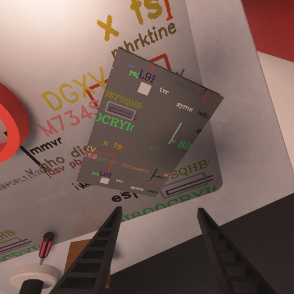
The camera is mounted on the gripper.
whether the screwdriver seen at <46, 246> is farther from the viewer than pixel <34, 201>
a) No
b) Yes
b)
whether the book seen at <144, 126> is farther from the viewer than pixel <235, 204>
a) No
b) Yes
a)
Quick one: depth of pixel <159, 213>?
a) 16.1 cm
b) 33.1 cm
b)
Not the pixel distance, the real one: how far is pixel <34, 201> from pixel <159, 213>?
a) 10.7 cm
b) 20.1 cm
b)
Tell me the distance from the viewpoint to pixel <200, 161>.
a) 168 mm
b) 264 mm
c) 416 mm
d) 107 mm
b)
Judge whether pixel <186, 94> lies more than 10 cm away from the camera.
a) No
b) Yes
b)
